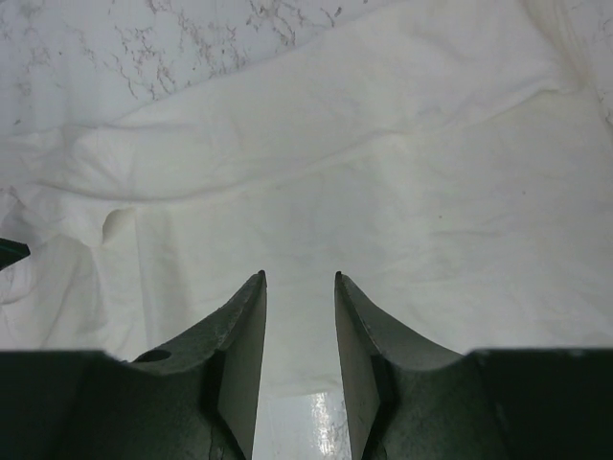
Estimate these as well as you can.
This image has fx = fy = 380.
Between the surface at (175,109) and the surface at (350,55), the more distant from the lens is the surface at (175,109).
Comparing the surface at (185,299) and the surface at (464,34), the smaller distance from the camera belongs to the surface at (464,34).
Measured from the camera, the surface at (164,87) is 40 centimetres away.
As far as I can tell, the surface at (595,43) is 28 centimetres from the camera.
In the real scene, the surface at (595,43) and the surface at (185,299) are separated by 41 centimetres, point to point.
The surface at (353,376) and the surface at (175,109) sit about 37 centimetres from each other.
The camera depth at the surface at (353,376) is 10 centimetres.
